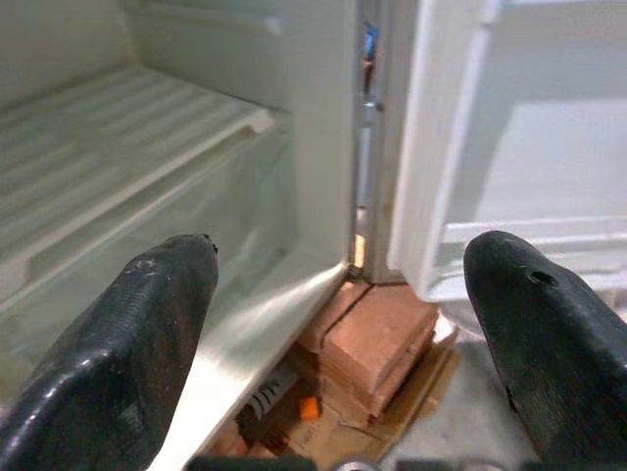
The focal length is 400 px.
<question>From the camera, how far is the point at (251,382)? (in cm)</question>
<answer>46.2 centimetres.</answer>
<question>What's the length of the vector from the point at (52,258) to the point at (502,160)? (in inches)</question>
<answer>17.8 inches.</answer>
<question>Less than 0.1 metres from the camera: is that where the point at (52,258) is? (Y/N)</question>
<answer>N.</answer>
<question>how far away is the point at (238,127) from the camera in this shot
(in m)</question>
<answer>0.413 metres.</answer>
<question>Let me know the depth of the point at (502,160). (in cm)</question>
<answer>45.1 centimetres.</answer>
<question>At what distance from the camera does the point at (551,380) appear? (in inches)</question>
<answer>2.7 inches.</answer>
